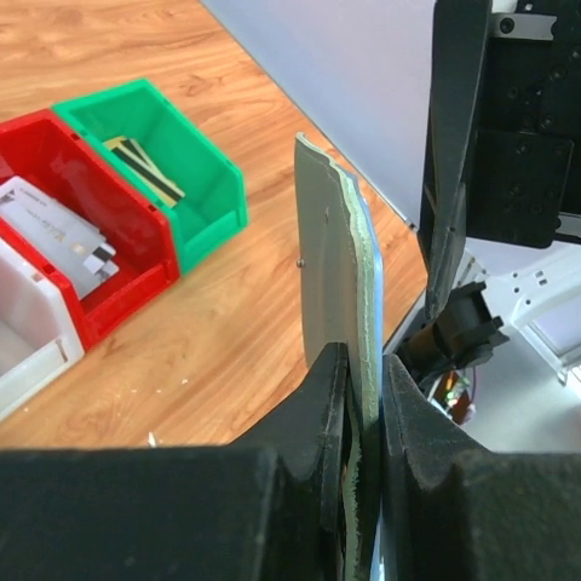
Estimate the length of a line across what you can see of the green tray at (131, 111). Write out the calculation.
Physical size ≈ 18.4 cm
Edges: (106, 89), (225, 240)
Apparent size = √((225 − 106)² + (240 − 89)²) = 192 px
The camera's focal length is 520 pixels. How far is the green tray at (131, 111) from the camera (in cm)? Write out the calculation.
Depth = focal length × physical size / apparent size = 520 × 18.4 / 192 = 49.8 cm
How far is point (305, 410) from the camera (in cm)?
9.7
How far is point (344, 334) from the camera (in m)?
0.14
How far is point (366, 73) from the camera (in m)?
0.85
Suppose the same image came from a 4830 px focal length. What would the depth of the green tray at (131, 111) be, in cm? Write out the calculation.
Depth = focal length × physical size / apparent size = 4830 × 18.4 / 192 = 462.9 cm
